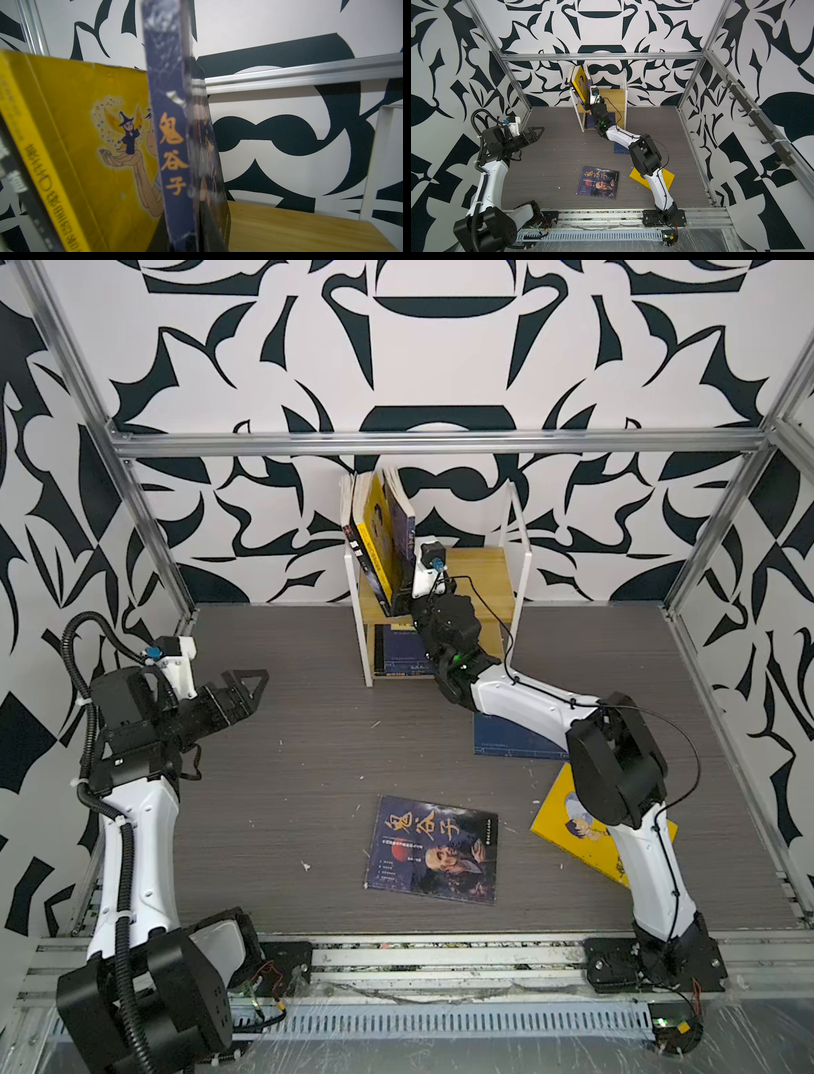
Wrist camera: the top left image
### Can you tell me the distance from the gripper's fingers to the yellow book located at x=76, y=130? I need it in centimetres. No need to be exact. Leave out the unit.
8

